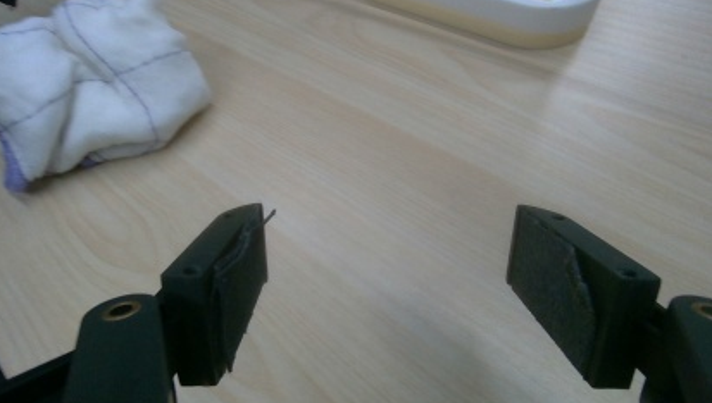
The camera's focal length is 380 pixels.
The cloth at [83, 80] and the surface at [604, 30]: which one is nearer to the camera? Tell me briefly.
Closer: the cloth at [83, 80]
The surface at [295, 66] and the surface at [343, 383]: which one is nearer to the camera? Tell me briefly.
Closer: the surface at [343, 383]
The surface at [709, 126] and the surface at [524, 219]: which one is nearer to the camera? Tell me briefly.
Closer: the surface at [524, 219]
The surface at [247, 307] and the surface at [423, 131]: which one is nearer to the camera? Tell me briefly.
Closer: the surface at [247, 307]
